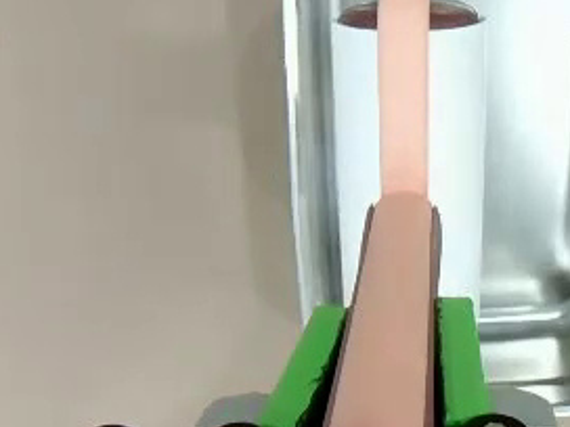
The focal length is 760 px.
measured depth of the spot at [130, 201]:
0.31 meters
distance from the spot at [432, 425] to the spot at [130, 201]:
0.21 meters
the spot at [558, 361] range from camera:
0.28 meters
